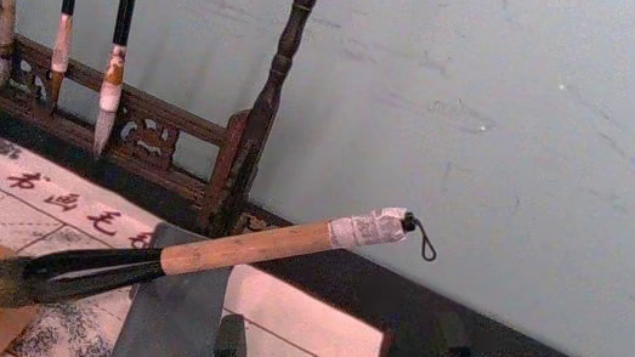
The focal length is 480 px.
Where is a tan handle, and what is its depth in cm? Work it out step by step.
Location: (379, 226)
Edge pixels: (160, 259), (401, 223)
Span in the image = sqrt((401 - 160)^2 + (259 - 223)^2) = 244 px
Actual span: about 11.2 cm
Distance = focal length * actual span / span in the image = 480 * 11.2 / 244 = 22.0 cm
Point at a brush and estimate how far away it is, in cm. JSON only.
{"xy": [112, 79], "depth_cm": 30.4}
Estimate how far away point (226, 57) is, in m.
0.422
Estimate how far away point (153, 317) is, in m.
0.218
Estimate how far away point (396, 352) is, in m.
0.351
